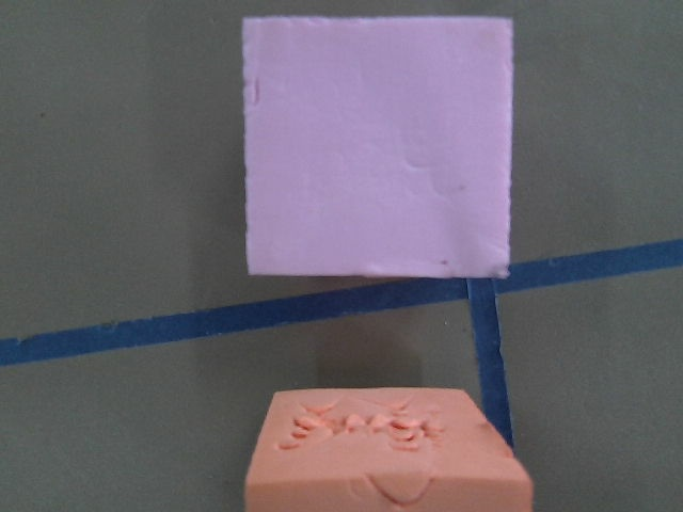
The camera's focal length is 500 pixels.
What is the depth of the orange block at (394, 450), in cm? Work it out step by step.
Actual size ≈ 6.1 cm
Opposite edges: (255, 450), (511, 450)
Apparent size = 511 - 255 = 256 px
Depth = focal length · actual size / apparent size = 500 · 6.1 / 256 = 11.9 cm
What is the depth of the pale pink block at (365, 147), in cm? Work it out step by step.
Actual size ≈ 6.2 cm
Opposite edges: (244, 147), (511, 147)
Apparent size = 511 - 244 = 267 px
Depth = focal length · actual size / apparent size = 500 · 6.2 / 267 = 11.6 cm
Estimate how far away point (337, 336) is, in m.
0.178
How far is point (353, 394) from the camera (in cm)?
14.7
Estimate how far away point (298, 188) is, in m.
0.116
